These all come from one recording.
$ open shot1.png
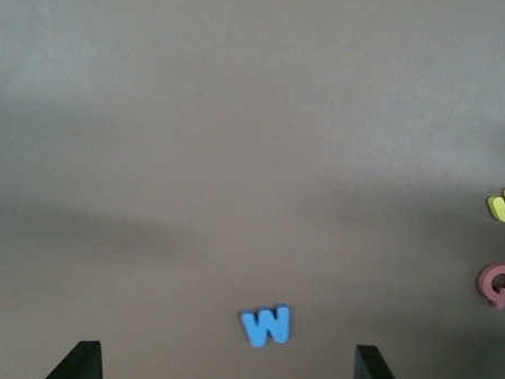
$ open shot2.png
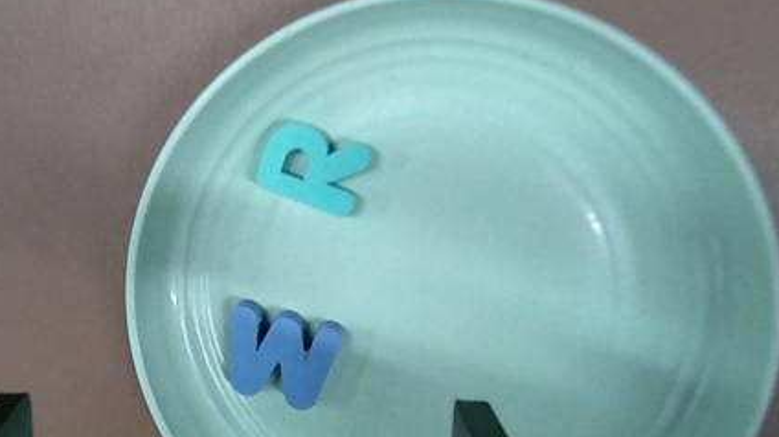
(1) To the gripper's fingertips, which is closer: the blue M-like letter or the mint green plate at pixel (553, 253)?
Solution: The blue M-like letter
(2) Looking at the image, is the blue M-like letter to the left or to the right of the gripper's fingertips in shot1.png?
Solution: Right
